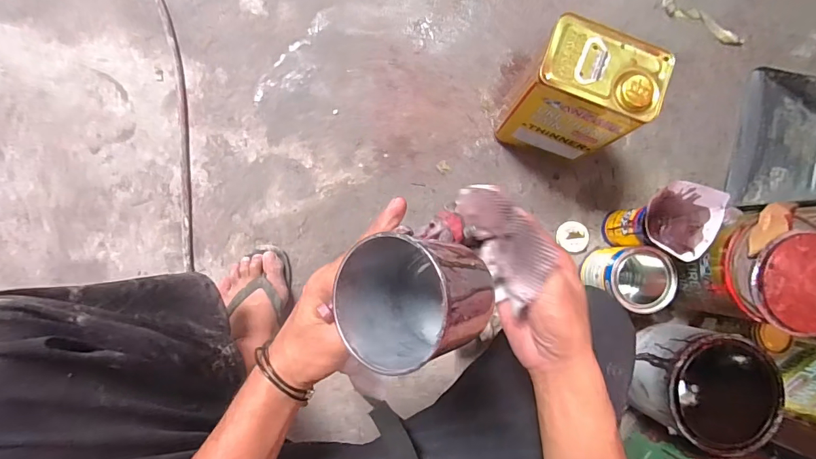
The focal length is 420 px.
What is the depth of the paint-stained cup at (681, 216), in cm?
66.8
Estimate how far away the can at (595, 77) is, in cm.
67.8
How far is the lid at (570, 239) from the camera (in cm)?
81.0
